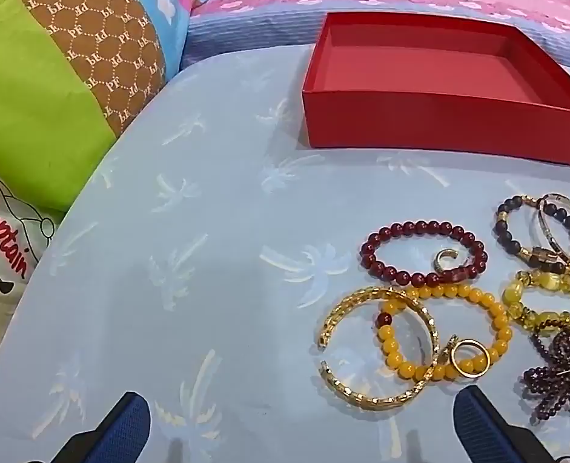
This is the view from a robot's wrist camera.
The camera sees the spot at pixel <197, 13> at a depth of 21 in.
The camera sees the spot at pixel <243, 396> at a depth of 6 in.
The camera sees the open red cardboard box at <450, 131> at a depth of 10 in.
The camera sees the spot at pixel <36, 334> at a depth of 8 in.
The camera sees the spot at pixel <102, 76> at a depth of 13 in.
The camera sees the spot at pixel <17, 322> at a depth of 8 in.
